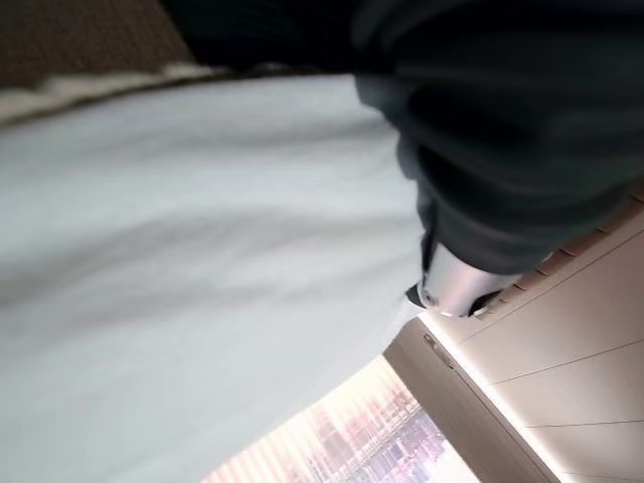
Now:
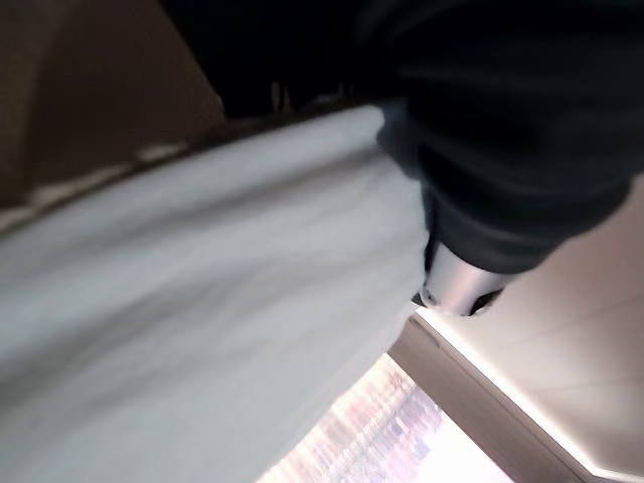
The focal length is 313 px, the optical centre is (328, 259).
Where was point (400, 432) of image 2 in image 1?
[400, 455]
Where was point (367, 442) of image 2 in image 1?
[365, 461]
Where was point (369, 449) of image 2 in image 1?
[366, 468]
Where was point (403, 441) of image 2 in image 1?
[401, 465]
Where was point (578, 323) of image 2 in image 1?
[596, 359]
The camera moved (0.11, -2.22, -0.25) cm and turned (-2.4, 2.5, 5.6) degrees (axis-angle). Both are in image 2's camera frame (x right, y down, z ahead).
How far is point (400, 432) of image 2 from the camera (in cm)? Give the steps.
Same point in image 1: (400, 455)
Lens distortion: small
Corrected for the turn = (400, 455) rotated by (2.4, -2.5, -5.6) degrees = (402, 428)
Parallax in y = 428 - 432 = -4 px, too small to triangulate
Estimated depth ≈ 158.8 cm
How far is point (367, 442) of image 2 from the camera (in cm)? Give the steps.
Same point in image 1: (365, 461)
Lens distortion: small
Corrected for the turn = (365, 461) rotated by (2.4, -2.5, -5.6) degrees = (369, 438)
Parallax in y = 438 - 442 = -4 px, too small to triangulate
Estimated depth ≈ 155.1 cm
